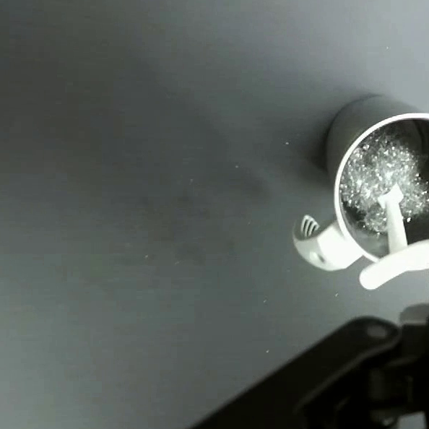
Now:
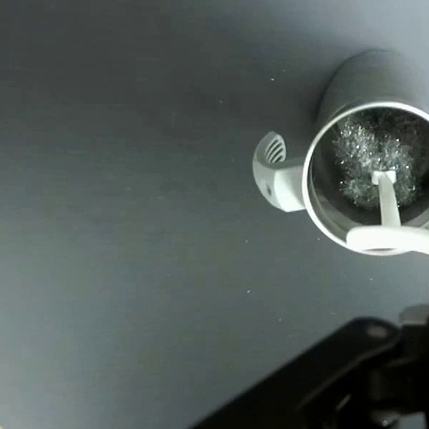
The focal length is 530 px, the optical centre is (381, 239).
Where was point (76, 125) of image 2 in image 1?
[94, 195]
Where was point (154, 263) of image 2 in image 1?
[170, 329]
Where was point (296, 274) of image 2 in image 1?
[314, 332]
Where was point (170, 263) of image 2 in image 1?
[186, 328]
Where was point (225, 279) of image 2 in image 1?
[243, 341]
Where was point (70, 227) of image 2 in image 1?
[85, 297]
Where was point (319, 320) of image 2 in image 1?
hidden
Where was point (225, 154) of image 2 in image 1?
[242, 216]
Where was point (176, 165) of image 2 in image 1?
[194, 229]
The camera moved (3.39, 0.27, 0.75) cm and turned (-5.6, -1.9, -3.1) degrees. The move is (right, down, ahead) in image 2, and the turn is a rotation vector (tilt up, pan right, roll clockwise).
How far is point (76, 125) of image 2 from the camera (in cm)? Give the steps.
Match in image 1: (94, 195)
Lens distortion: small
With the camera's turn undone = (94, 195) rotated by (5.6, 1.9, 3.1) degrees = (117, 128)
Shift in x = 117 - 76 = 41 px
Pixels from centre = 117 - 381 = -264 px
Depth = (focal length * move right - pixels from centre * move ahead) / shift = (530 * 3.39 - (-264) * 0.75) / 41 = (1796.7 - (-198)) / 41 = 1994.7 / 41 = 48.7 cm
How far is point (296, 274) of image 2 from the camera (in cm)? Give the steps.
Match in image 1: (314, 332)
Lens distortion: small
With the camera's turn undone = (314, 332) rotated by (5.6, 1.9, 3.1) degrees = (329, 276)
Shift in x = 329 - 296 = 33 px
Pixels from centre = 329 - 381 = -52 px
Depth = (focal length * move right - pixels from centre * move ahead) / shift = (530 * 3.39 - (-52) * 0.75) / 33 = (1796.7 - (-39)) / 33 = 1835.7 / 33 = 55.6 cm
